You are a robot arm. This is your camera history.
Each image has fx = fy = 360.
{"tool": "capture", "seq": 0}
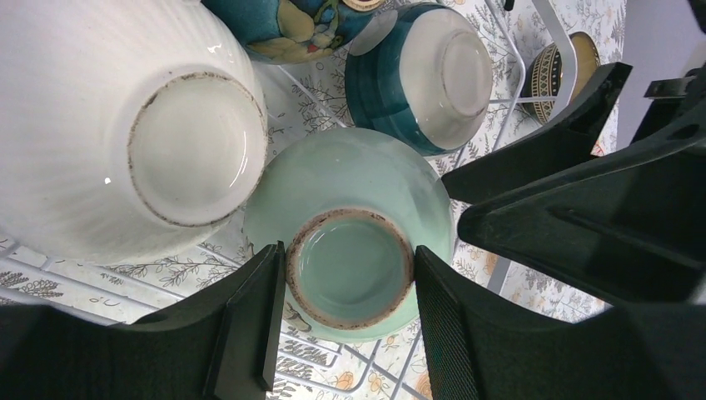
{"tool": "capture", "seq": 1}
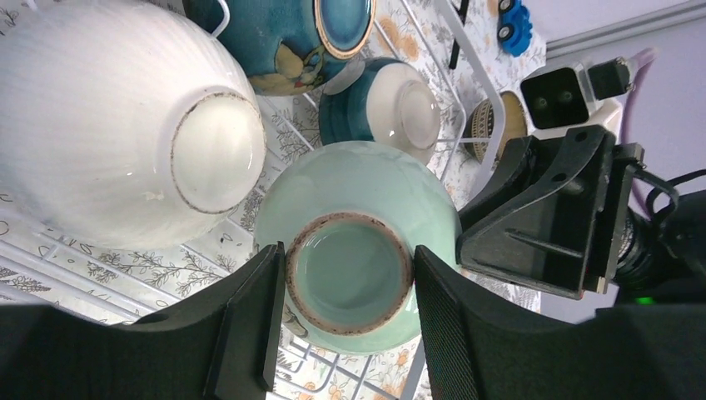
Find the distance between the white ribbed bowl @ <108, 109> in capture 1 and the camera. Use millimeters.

127

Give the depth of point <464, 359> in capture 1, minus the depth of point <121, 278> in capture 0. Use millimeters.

-128

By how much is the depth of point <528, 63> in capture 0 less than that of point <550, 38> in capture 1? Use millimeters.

316

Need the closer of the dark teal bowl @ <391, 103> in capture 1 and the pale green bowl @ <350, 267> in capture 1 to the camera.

pale green bowl

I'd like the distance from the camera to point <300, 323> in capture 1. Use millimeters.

161

